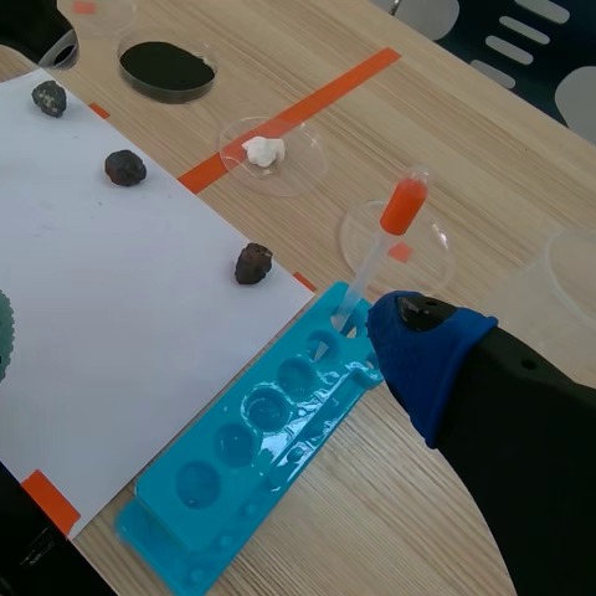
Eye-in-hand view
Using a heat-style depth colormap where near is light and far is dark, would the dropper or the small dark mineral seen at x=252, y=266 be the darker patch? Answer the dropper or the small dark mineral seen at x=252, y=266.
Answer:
the small dark mineral
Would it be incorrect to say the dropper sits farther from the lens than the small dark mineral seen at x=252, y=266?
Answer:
yes
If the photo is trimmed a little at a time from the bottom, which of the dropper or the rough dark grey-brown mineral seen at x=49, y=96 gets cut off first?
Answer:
the dropper
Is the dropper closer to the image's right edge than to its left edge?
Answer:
yes
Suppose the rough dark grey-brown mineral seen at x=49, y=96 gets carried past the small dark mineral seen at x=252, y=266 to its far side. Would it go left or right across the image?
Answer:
right
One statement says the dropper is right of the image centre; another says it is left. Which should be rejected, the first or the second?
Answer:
the second
